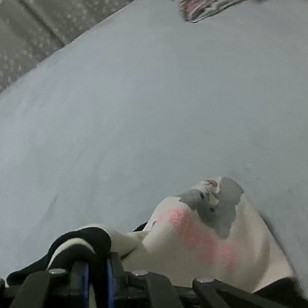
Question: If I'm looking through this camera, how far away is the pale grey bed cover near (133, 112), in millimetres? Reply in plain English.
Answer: Seen from the camera, the pale grey bed cover near (133, 112) lies at a depth of 670 mm.

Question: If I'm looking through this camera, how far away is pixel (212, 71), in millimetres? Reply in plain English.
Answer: Seen from the camera, pixel (212, 71) lies at a depth of 626 mm.

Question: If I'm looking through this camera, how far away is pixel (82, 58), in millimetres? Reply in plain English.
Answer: Seen from the camera, pixel (82, 58) lies at a depth of 1128 mm.

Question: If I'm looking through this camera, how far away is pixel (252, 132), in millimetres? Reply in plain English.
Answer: Seen from the camera, pixel (252, 132) lies at a depth of 464 mm.

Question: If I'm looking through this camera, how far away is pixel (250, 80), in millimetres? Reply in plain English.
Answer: Seen from the camera, pixel (250, 80) lies at a depth of 546 mm.

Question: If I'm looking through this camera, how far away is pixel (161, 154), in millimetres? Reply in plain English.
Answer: Seen from the camera, pixel (161, 154) lies at a depth of 533 mm.

